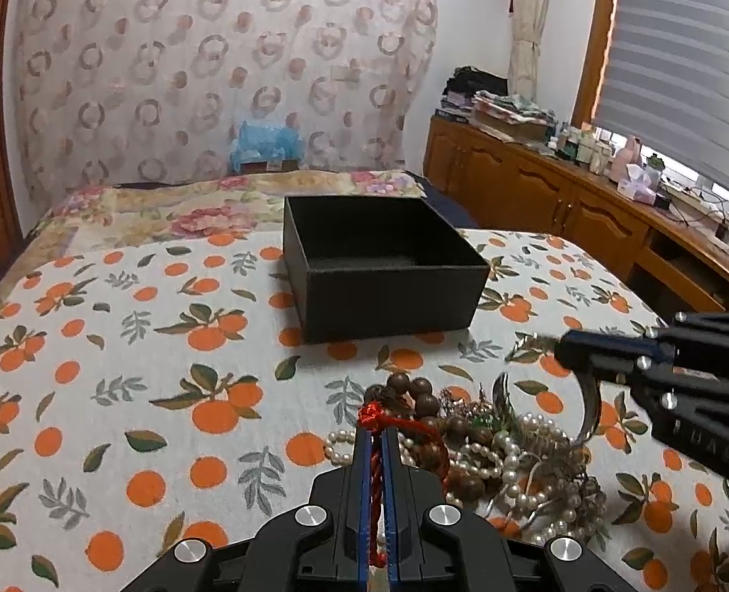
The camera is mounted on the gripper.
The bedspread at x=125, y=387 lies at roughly 7.9 in from the camera.
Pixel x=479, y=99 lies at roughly 69.1 in from the camera.
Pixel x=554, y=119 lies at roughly 65.8 in from the camera.
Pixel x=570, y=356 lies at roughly 6.7 in from the camera.
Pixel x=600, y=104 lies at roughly 62.8 in from the camera.
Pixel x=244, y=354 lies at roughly 9.4 in from the camera.
